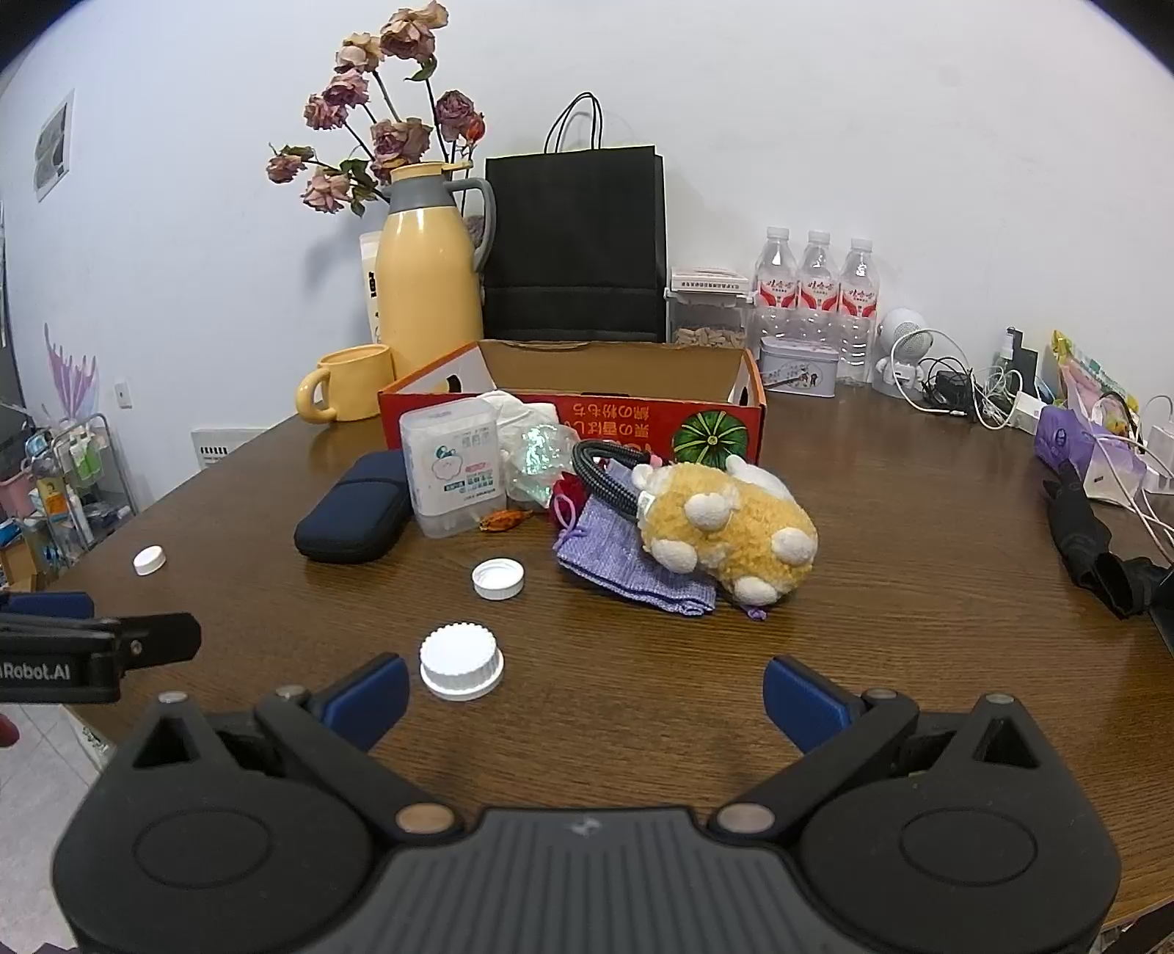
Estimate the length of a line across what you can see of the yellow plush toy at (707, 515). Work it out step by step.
Real span ≈ 10.8 cm
Edges: (632, 480), (811, 563)
Apparent span = sqrt((811 - 632)^2 + (563 - 480)^2) = 197 px
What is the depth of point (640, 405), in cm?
40.7
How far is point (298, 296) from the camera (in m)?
0.93
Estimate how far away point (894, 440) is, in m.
0.54
